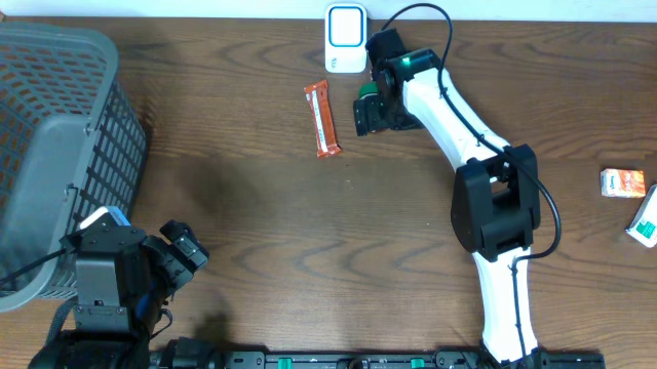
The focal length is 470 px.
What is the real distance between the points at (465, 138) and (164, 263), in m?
0.39
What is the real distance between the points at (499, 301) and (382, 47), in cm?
41.8
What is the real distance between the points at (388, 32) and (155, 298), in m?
0.52
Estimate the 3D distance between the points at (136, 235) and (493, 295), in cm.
45.6
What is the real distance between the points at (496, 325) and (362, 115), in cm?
42.9
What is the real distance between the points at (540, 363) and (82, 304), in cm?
61.2
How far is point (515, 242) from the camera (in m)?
0.61
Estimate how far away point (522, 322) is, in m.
0.65
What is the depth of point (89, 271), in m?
0.41
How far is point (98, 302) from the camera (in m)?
0.42
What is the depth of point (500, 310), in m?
0.63
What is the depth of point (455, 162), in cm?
60.0
